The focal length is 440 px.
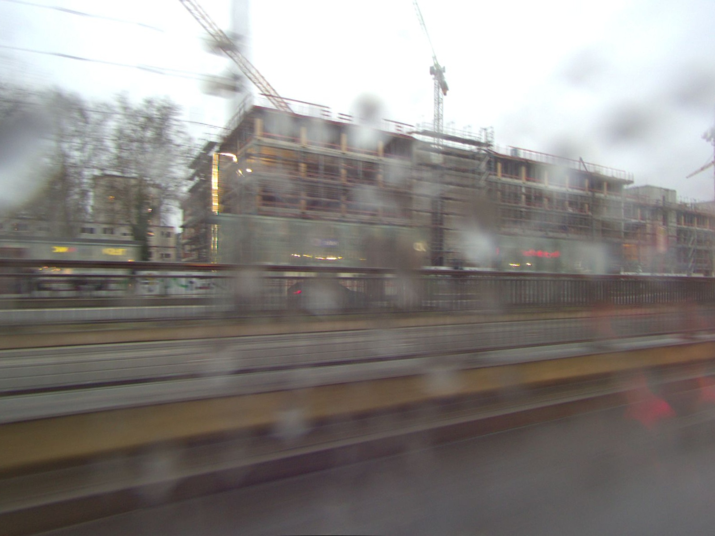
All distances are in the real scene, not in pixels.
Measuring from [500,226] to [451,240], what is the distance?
10195 mm

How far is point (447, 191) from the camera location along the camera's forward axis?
62749 millimetres

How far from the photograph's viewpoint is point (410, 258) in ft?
50.0

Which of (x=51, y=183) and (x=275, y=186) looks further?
(x=275, y=186)

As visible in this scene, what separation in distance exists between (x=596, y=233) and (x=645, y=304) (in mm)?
13117

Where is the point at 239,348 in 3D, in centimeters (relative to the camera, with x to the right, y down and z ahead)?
(-255, 165, 931)

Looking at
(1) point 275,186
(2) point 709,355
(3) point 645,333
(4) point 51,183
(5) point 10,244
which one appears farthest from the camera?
(1) point 275,186

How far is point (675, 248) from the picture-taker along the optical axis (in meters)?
52.5

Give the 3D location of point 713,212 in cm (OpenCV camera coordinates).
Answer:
(1839, -274, 2392)

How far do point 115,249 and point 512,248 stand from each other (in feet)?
62.3

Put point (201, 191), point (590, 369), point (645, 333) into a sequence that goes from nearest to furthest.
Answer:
1. point (590, 369)
2. point (645, 333)
3. point (201, 191)

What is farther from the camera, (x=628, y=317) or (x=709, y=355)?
(x=709, y=355)

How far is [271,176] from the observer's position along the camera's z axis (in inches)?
1927

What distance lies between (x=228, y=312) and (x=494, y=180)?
63.8 metres

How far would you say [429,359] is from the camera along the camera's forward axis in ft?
39.6

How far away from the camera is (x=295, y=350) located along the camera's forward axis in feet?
32.5

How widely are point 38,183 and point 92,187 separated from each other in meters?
5.03

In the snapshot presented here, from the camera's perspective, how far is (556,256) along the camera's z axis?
19234mm

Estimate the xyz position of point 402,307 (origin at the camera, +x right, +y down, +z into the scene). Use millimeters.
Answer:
(1314, 1150, 13200)

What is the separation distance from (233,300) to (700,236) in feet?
82.2

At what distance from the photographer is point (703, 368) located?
701 cm

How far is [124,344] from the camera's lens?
8120 mm

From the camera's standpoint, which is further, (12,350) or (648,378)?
(12,350)
